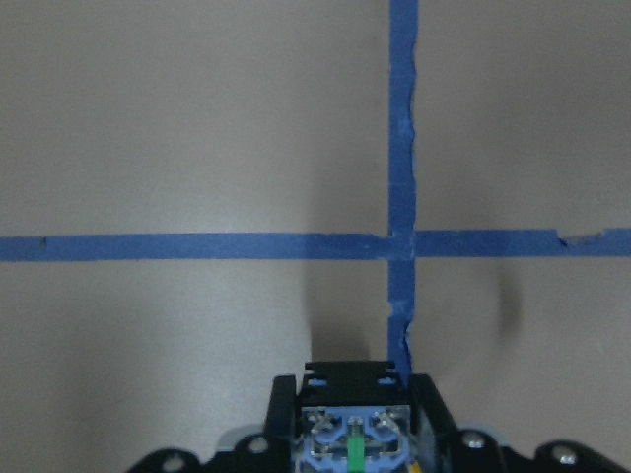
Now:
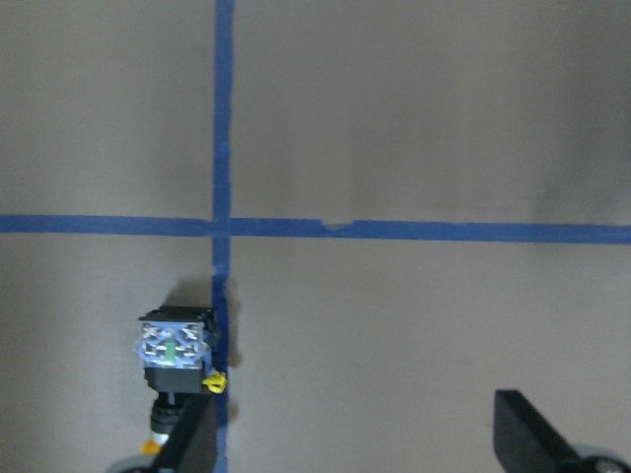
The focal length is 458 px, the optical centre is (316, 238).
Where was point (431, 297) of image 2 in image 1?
out of view
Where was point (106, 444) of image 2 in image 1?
out of view
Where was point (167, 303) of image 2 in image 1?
[320, 357]
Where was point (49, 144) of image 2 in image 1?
[148, 133]
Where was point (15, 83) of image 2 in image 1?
[100, 47]
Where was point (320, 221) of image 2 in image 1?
[555, 232]
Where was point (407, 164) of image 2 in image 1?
out of view
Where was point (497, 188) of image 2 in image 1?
out of view
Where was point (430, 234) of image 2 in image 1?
out of view
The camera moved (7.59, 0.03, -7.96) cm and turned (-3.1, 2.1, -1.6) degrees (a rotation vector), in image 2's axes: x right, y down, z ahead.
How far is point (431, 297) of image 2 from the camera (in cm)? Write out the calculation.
In image 1: out of view, so can't triangulate
Depth ≈ 24.5 cm
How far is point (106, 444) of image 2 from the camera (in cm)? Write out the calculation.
In image 1: out of view, so can't triangulate
Depth ≈ 26.6 cm
